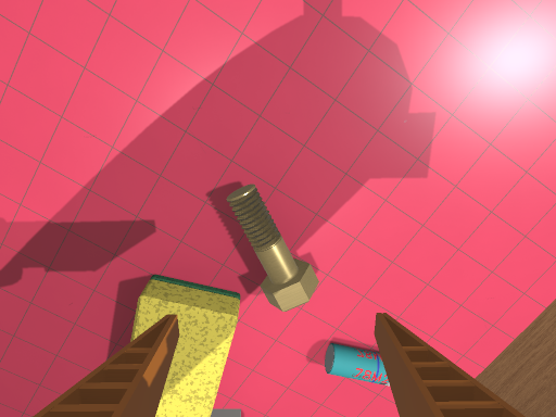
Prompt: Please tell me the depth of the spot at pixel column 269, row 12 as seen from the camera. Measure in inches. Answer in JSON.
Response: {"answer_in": 7.9}

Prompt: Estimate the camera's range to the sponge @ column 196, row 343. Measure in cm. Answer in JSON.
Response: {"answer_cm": 23.2}

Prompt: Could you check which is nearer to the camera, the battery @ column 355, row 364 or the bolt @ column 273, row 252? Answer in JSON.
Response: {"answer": "bolt"}

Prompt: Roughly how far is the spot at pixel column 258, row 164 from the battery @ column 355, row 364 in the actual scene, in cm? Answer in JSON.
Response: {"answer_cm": 15.5}

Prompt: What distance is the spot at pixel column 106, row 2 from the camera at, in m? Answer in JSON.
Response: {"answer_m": 0.196}

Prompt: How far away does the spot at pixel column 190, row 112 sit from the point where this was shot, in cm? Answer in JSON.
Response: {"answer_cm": 21.5}

